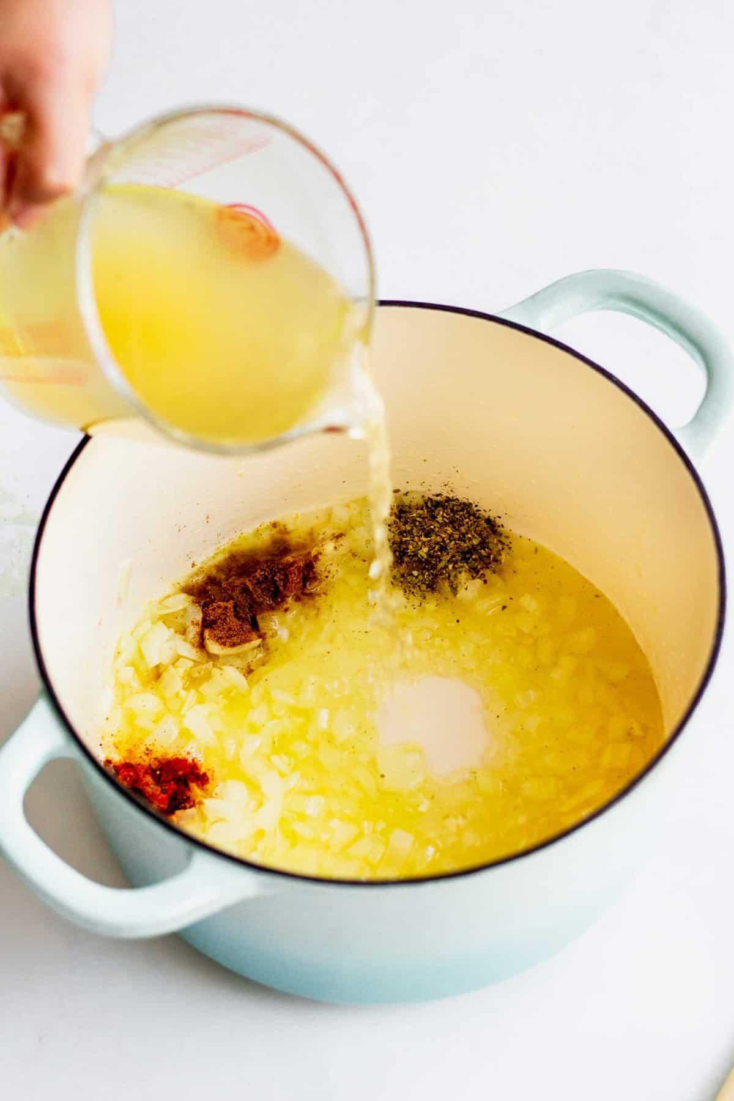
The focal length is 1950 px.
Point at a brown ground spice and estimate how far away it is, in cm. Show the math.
Location: (250, 591)
Edge pixels: (199, 640), (312, 550)
Size in pixels = sqrt((312 - 199)**2 + (640 - 550)**2) = 144 px
True size ~ 5.8 cm
Distance = focal length * true size / size in pixels = 1950 * 5.8 / 144 = 78.5 cm
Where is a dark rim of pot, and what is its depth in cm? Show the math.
Location: (458, 872)
Edge pixels: (89, 762), (717, 525)
Size in pixels = sqrt((717 - 89)**2 + (762 - 525)**2) = 671 px
True size ~ 20.5 cm
Distance = focal length * true size / size in pixels = 1950 * 20.5 / 671 = 59.6 cm
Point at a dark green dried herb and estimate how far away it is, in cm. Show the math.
Location: (443, 542)
Edge pixels: (389, 541), (509, 544)
Size in pixels = sqrt((509 - 389)**2 + (544 - 541)**2) = 120 px
True size ~ 4.8 cm
Distance = focal length * true size / size in pixels = 1950 * 4.8 / 120 = 78.0 cm
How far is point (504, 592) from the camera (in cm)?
78.3
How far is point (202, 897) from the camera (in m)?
0.569
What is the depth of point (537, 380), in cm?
73.9
